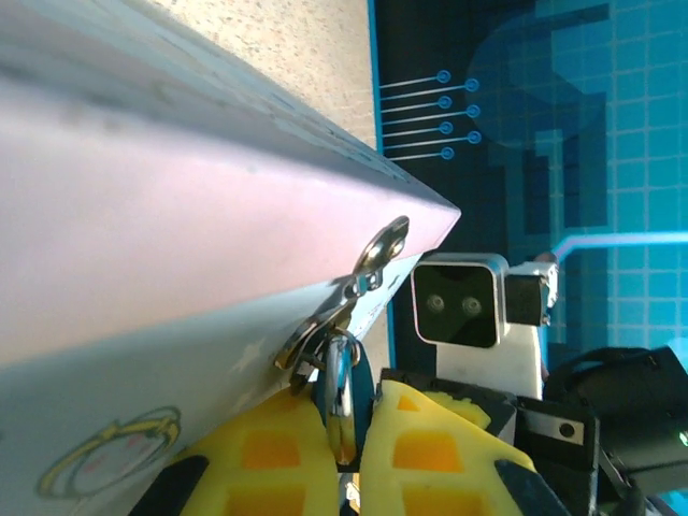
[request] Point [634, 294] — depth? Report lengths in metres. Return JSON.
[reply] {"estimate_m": 0.550}
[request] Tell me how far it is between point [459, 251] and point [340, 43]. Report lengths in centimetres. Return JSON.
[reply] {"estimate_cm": 33.2}
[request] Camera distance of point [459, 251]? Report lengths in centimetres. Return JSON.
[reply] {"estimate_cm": 62.8}
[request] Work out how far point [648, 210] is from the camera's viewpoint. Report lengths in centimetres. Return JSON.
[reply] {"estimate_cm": 53.4}
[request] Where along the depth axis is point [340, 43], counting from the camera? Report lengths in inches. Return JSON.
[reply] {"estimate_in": 18.3}
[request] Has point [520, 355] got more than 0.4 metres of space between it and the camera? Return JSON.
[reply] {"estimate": false}
